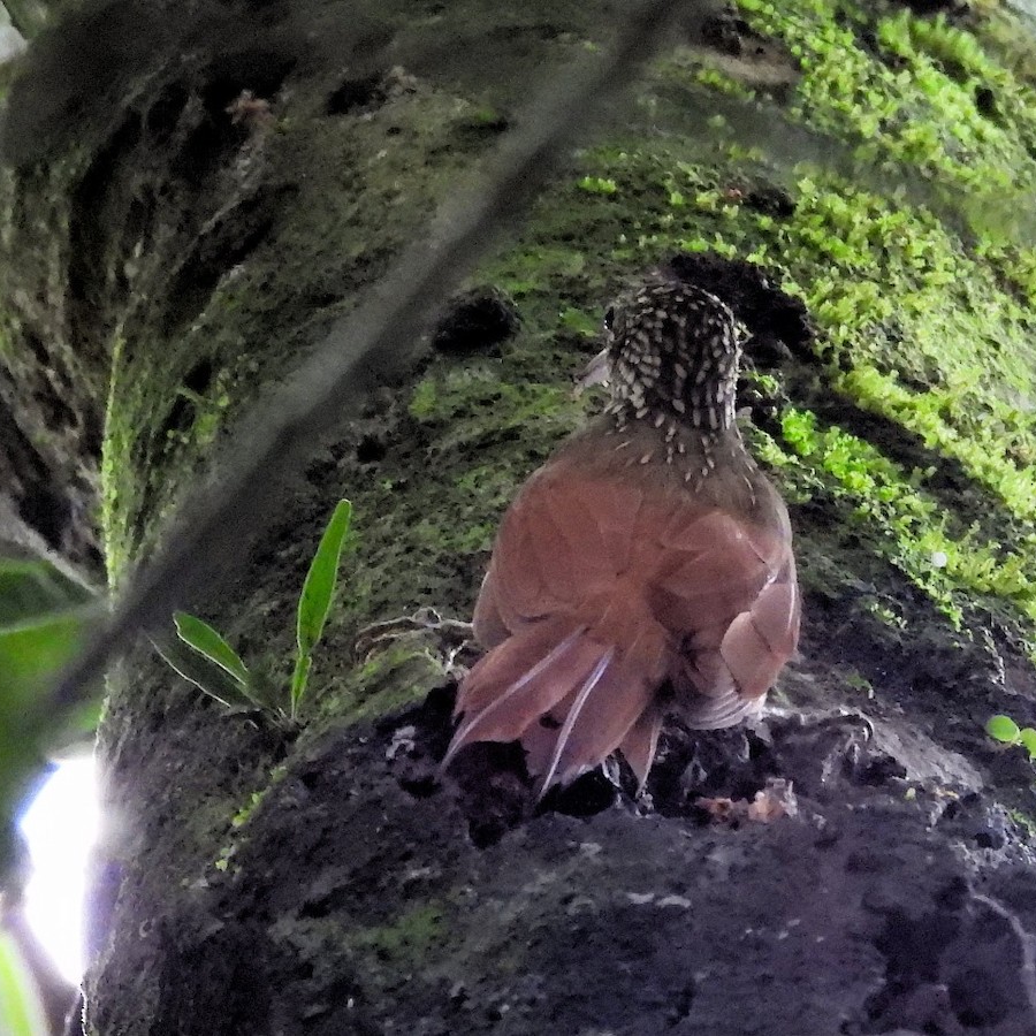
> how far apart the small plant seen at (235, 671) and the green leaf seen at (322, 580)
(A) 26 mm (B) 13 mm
(A)
